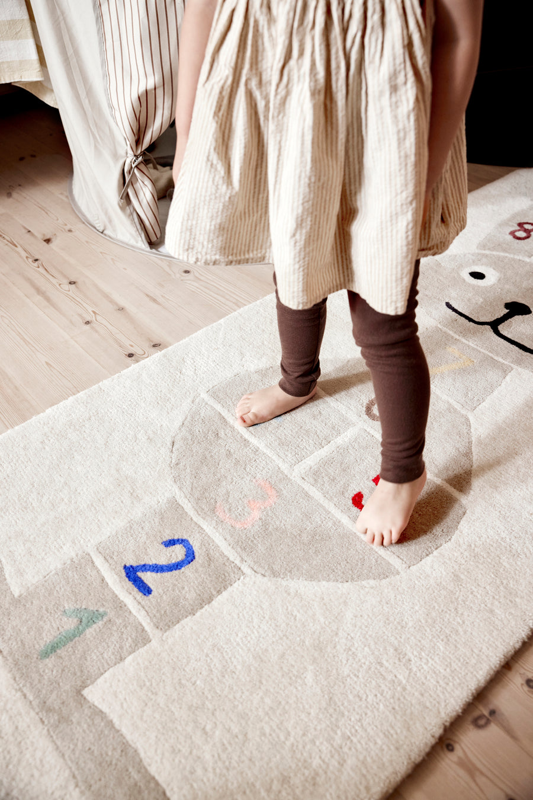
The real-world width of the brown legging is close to 20 centimetres.
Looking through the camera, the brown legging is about 109 centimetres away.
